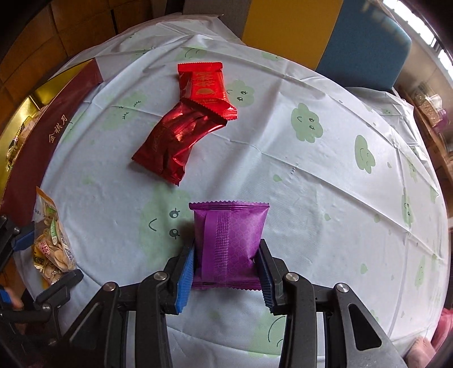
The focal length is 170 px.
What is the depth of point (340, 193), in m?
0.150
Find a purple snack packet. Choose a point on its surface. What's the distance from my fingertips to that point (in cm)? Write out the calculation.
Where the fingertips would meet: at (226, 245), depth ≈ 12.9 cm
Purple snack packet: at (229, 241), depth ≈ 9.9 cm
Forward = object depth - fingertip depth = 9.9 - 12.9 = -3.0 cm
Right of the fingertips ≈ 0.2 cm
Down from the fingertips ≈ -1.1 cm
Distance = sqrt(forward^2 + right^2 + down^2) = sqrt((-3.0)^2 + 0.2^2 + (-1.1)^2) = 3.2 cm
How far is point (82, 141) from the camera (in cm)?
14.3
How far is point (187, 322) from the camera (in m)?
0.099
